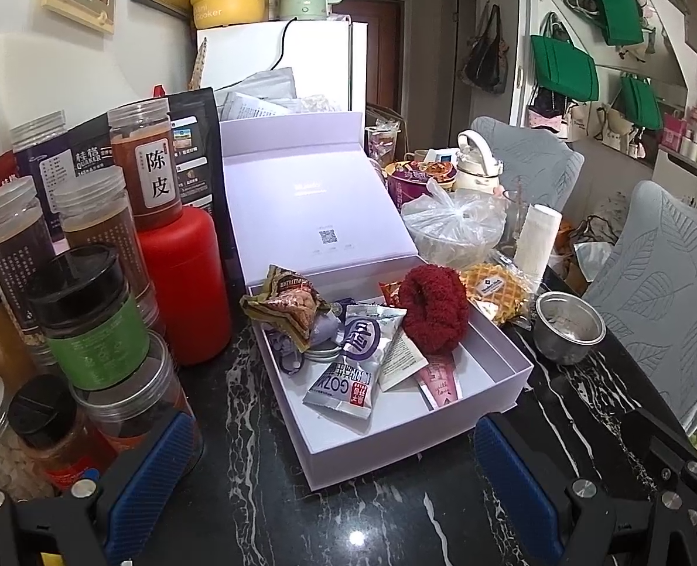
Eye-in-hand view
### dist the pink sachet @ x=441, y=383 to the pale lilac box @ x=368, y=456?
approx. 11.7 cm

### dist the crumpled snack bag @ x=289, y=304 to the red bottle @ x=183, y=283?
approx. 10.2 cm

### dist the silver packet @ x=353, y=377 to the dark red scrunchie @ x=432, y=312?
approx. 10.4 cm

